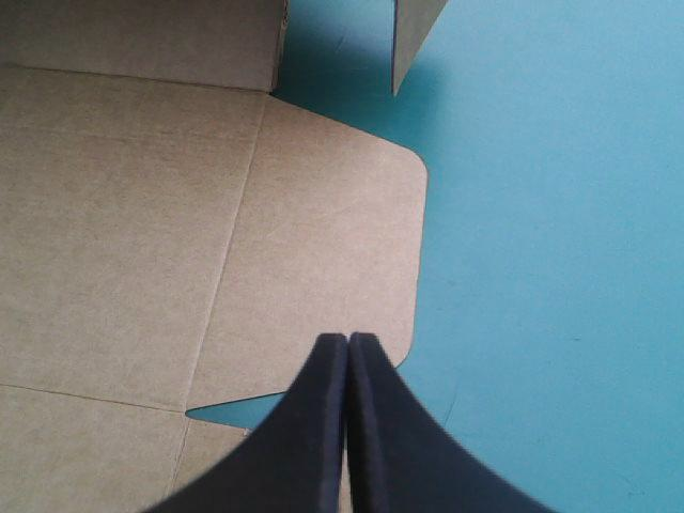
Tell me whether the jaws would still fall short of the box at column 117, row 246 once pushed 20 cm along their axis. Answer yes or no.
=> No
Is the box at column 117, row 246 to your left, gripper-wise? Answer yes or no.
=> Yes
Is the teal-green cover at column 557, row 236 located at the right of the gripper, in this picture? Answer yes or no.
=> Yes
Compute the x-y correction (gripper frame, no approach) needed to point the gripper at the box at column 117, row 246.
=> Left by 11.7 cm and down by 3.0 cm
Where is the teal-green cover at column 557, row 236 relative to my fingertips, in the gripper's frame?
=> Right by 10.6 cm, down by 2.3 cm and forward by 14.4 cm
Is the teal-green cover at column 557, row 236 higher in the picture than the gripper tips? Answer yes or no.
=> Yes
